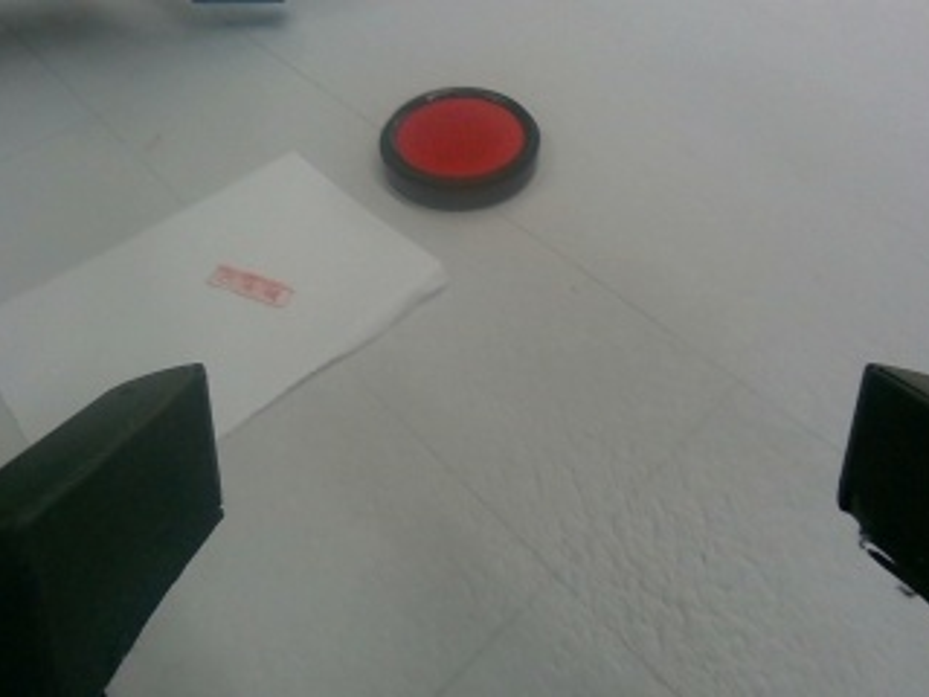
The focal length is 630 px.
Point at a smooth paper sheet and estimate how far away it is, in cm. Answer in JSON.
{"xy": [204, 312], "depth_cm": 23.5}
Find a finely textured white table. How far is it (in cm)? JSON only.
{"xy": [753, 437], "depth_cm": 20.1}
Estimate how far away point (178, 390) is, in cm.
8.3
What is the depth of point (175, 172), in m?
0.281
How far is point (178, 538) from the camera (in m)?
0.080
